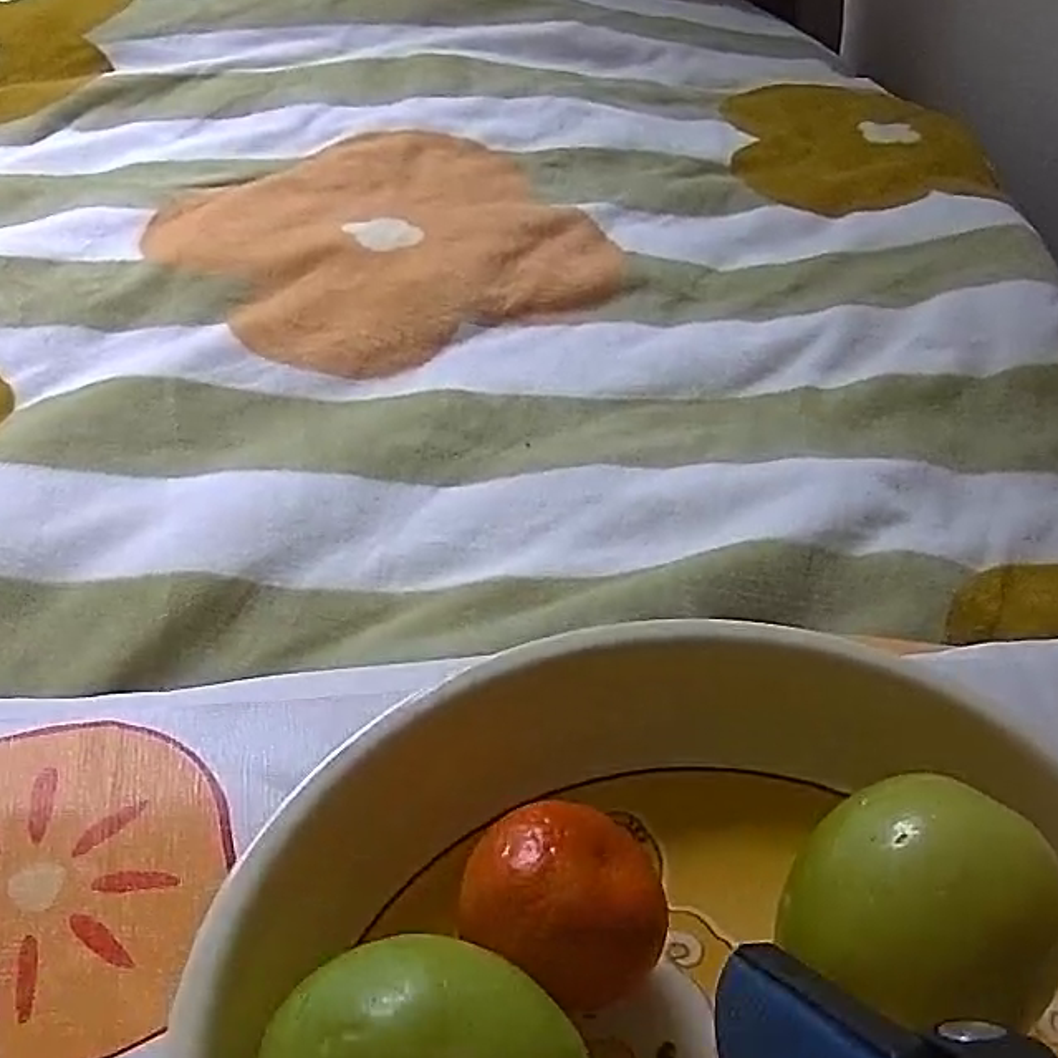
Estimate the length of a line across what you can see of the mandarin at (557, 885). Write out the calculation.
Physical size ≈ 3.8 cm
Endpoints: (484, 832), (658, 959)
Size in pixels = √((658 − 484)² + (959 − 832)²) = 215 px
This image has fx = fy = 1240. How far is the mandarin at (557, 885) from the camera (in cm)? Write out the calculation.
Distance from the camera = focal length × physical size / size in pixels = 1240 × 3.8 / 215 = 21.9 cm
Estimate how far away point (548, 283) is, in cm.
69.7
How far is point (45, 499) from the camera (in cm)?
56.5
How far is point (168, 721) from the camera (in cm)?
27.6
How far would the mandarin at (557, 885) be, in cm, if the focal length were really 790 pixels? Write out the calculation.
Distance from the camera = focal length × physical size / size in pixels = 790 × 3.8 / 215 = 14.0 cm
